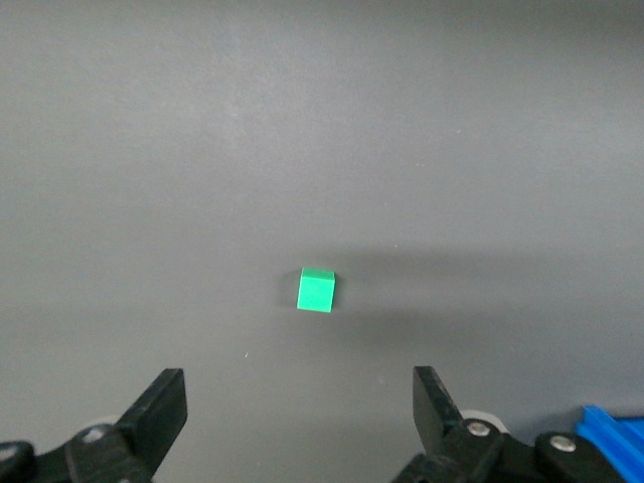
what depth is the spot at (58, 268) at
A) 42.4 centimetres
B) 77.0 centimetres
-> A
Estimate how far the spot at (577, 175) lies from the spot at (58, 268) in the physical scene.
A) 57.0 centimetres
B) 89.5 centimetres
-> A
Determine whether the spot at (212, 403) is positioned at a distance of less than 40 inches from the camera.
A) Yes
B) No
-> A
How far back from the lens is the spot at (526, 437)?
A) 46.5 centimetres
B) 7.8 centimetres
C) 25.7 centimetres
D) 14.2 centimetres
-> A
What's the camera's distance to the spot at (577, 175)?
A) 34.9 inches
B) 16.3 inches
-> B
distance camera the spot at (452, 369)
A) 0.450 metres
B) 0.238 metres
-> A
